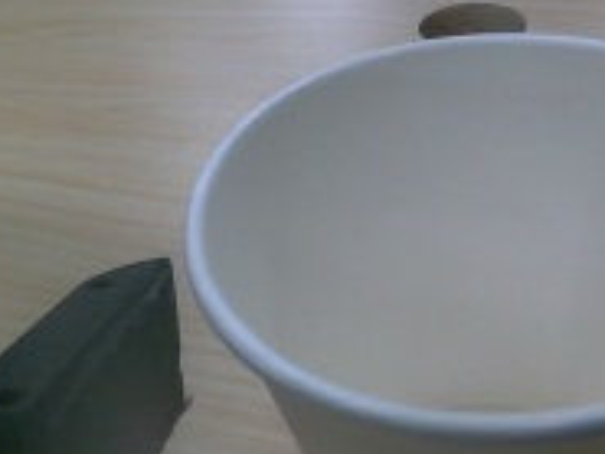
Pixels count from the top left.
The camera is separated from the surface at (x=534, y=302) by 13.4 cm.
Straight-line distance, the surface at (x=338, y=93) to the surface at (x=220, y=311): 4.9 cm.
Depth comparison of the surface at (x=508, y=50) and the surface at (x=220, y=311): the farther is the surface at (x=508, y=50).
